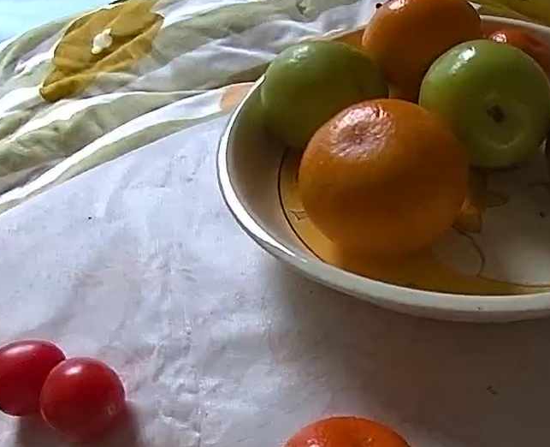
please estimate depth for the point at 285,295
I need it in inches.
About 7.7 inches from the camera.

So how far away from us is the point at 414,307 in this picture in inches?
Its depth is about 5.5 inches.

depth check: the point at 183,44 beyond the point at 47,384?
yes

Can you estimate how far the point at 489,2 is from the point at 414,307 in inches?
Looks like 30.1 inches.

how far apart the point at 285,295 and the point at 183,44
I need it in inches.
About 25.7 inches apart.

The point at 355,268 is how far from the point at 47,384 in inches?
Around 4.7 inches, point to point.

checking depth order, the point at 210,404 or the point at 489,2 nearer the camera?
It's the point at 210,404.

